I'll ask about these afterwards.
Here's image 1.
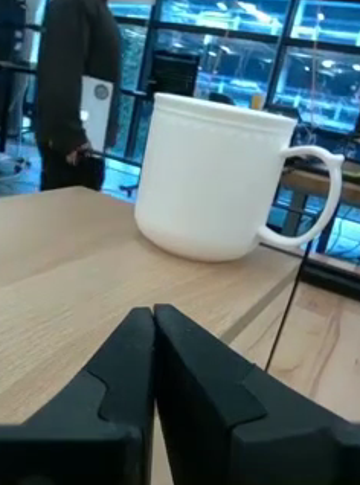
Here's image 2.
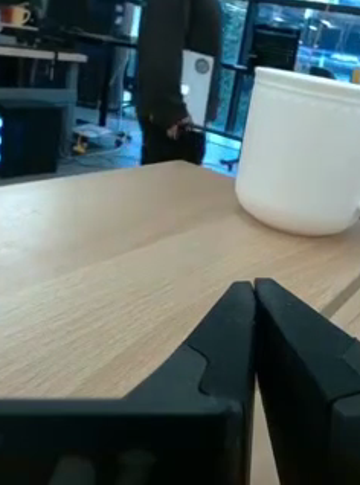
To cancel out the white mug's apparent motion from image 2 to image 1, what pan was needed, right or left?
left
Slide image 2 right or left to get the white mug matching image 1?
left
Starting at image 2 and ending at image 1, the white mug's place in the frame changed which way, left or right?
left
